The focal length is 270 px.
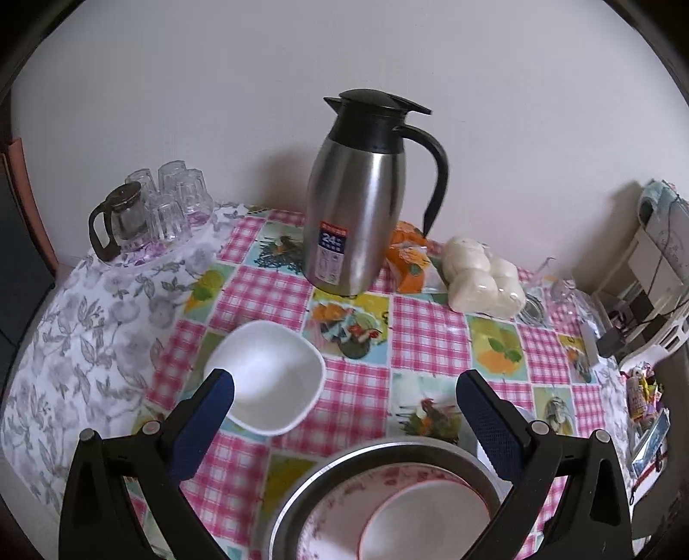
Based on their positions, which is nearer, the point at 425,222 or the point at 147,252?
the point at 425,222

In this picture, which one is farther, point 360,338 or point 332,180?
point 360,338

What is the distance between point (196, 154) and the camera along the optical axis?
1.429ft

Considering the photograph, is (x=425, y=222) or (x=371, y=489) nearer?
(x=371, y=489)

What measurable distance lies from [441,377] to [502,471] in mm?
276

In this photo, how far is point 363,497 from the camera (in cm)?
19.2

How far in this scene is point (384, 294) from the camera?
40.5 cm

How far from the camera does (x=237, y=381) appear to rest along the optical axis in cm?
27.2

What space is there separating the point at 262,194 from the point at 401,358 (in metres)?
0.415

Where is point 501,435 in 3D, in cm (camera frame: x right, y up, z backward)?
(5.4, -4.7, -6.9)

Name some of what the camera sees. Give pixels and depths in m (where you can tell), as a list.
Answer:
- small glass teapot (125, 220)
- square white bowl (269, 377): 0.291 m
- red-rimmed white bowl (431, 526)
- steel bowl (388, 444): 0.207 m
- steel thermos jug (353, 216): 0.295 m
- flowered bowl (340, 504): 0.181 m

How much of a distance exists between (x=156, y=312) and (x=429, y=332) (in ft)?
1.310

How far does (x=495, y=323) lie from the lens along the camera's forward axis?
1.311 ft

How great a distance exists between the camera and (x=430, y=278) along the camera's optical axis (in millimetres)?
399

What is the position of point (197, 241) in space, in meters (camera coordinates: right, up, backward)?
(-0.264, 0.098, -0.419)

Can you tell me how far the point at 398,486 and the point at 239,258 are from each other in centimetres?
38.9

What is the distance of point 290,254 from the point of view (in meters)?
0.431

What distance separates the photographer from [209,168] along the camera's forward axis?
46.0cm
